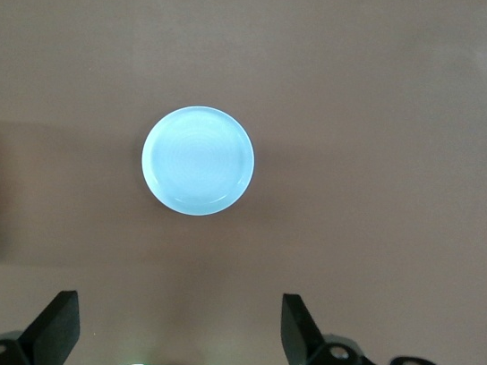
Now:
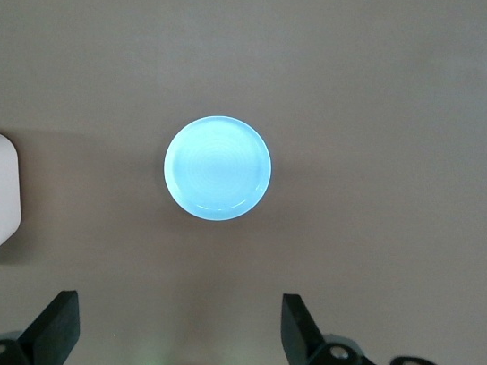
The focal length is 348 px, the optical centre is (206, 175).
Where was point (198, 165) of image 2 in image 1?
[178, 158]
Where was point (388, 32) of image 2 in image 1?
[376, 17]
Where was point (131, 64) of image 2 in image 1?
[104, 51]
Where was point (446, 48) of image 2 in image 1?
[434, 35]
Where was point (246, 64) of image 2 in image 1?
[227, 51]
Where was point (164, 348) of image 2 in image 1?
[146, 345]
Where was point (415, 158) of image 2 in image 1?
[402, 149]
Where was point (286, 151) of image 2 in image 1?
[269, 143]
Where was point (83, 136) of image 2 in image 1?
[55, 128]
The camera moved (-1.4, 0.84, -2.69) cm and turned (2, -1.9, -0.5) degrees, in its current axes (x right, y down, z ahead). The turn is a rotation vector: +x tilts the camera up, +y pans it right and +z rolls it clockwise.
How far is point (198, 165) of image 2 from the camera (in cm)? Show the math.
Same point in image 1: (178, 158)
Lens distortion: small
With the camera's turn undone = (178, 158) rotated by (-2, 1.9, 0.5) degrees = (190, 170)
Shift in x = 190 - 198 = -8 px, too small to triangulate
Depth by eye ~ 61.3 cm
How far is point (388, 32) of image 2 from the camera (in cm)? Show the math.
Same point in image 1: (376, 17)
Lens distortion: small
With the camera's turn undone = (376, 17) rotated by (-2, 1.9, 0.5) degrees = (389, 30)
Shift in y = 30 - 32 = -2 px, too small to triangulate
Depth by eye ~ 56.7 cm
